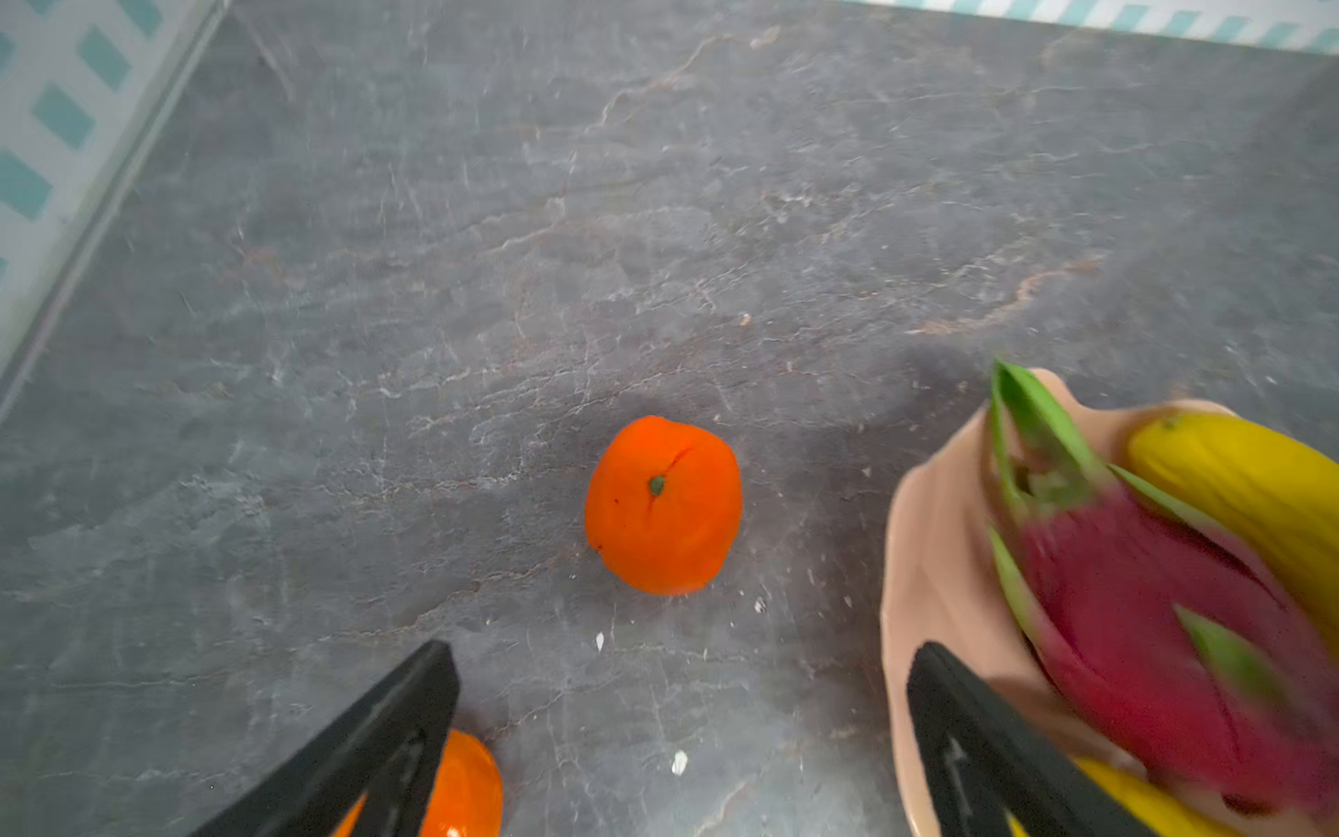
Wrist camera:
Ranking the fruit bowl and the dragon fruit located at [1174, 640] by depth, the farther comes out as the fruit bowl.
Side to side, the width of the orange fruit located at [667, 492] is about 0.064 m.
Relative to the camera, the orange fruit located at [667, 492] sits at a depth of 0.187 m.
